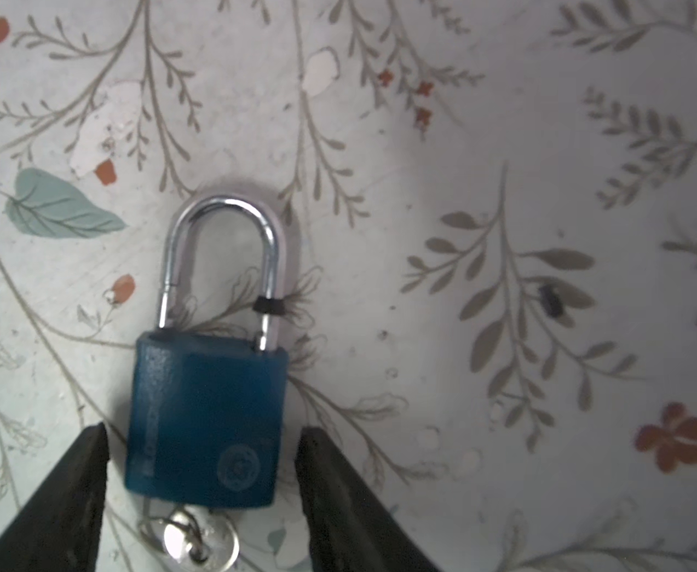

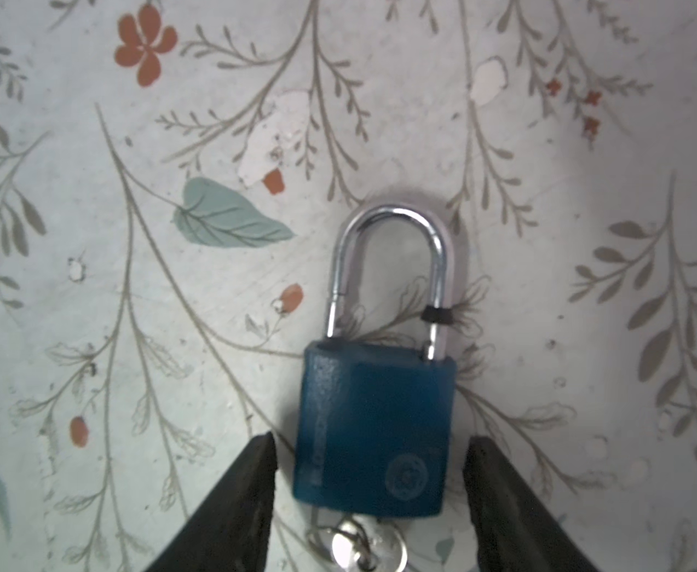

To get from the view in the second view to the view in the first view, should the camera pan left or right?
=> Right.
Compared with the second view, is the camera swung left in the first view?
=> No.
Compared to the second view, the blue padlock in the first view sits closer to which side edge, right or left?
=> Left.
